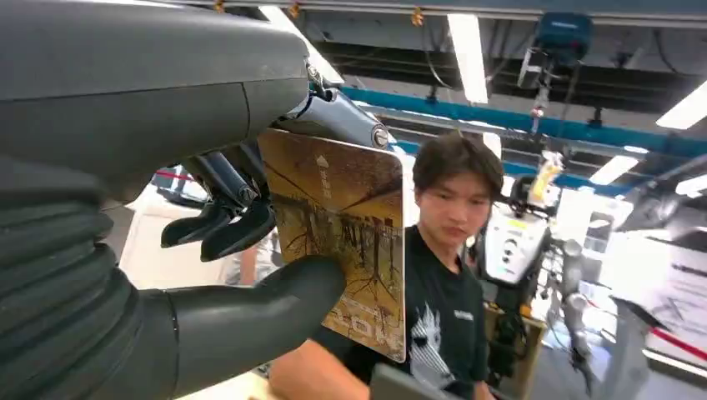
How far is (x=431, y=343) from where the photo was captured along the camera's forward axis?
2.141ft

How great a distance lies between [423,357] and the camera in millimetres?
642

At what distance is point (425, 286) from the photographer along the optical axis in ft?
2.25

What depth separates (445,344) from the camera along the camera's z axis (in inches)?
26.36

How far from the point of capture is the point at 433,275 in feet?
2.32

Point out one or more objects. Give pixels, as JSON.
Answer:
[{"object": "brown patterned card", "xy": [346, 242]}]
